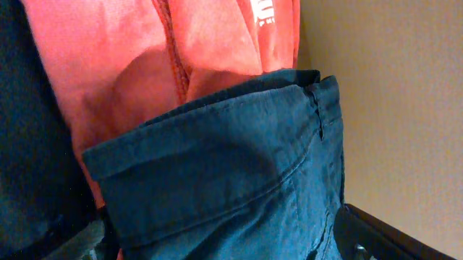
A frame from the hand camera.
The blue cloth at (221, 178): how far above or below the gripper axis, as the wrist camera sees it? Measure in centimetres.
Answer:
up 1.5 centimeters
